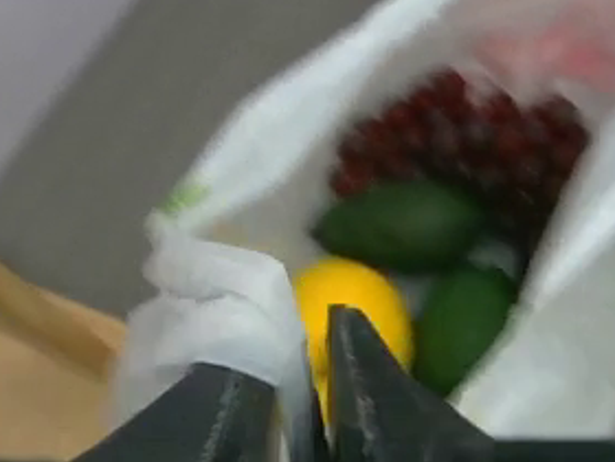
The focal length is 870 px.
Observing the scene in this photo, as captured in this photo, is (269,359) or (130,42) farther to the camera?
(130,42)

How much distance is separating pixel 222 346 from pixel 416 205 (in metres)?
0.373

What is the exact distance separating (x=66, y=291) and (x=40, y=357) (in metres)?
0.046

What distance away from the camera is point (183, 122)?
59.5 centimetres

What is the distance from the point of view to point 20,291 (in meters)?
0.369

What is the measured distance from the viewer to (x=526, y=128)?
0.483 metres

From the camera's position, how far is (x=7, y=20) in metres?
0.547

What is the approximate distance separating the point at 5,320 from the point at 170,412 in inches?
11.84

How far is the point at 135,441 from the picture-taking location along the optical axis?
0.086 meters

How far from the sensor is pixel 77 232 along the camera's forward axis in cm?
57.5

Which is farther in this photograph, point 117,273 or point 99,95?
point 99,95

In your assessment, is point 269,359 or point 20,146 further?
point 20,146

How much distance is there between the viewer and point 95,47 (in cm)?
62.9

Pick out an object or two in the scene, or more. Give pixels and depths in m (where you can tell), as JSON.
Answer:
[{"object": "grapes", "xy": [462, 139], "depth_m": 0.491}, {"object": "lemon", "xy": [348, 300]}, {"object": "avocado", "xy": [400, 223], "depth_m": 0.481}]

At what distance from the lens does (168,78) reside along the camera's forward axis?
24.01 inches

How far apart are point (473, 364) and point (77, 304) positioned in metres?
0.234

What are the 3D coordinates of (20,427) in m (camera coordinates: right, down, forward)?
(-0.172, 0.118, 0.521)

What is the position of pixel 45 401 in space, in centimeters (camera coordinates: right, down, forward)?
(-15.9, 10.3, 52.5)
